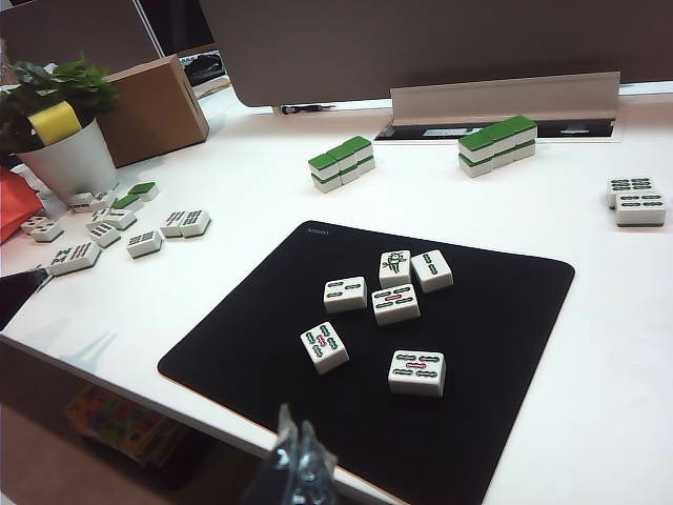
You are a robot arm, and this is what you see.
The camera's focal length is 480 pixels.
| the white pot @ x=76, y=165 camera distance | 91 centimetres. |
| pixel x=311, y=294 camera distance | 55 centimetres. |
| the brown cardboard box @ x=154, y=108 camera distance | 103 centimetres. |
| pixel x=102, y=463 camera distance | 143 centimetres. |
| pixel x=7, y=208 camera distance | 91 centimetres. |
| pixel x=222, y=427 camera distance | 44 centimetres. |
